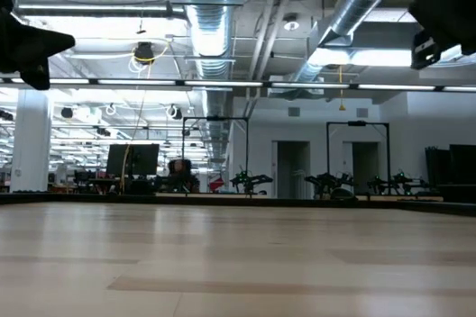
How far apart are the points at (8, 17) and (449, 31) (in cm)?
54.5
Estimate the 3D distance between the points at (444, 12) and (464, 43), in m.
0.071
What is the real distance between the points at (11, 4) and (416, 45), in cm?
59.2
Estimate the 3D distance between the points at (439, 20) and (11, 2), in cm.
55.6
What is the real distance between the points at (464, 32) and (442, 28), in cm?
2.5
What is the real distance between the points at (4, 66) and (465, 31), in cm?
57.9
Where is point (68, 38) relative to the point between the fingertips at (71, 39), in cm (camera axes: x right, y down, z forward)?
-0.2, 0.1, -0.5
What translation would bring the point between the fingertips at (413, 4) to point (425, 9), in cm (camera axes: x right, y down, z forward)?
1.0, 1.0, -0.7
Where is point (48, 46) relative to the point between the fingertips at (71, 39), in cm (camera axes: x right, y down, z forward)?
-2.3, 1.5, -1.5
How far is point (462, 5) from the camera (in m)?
0.344
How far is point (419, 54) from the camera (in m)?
0.446
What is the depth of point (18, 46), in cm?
36.5
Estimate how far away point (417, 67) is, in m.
0.438
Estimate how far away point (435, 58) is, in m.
0.415
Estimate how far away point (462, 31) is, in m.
0.346
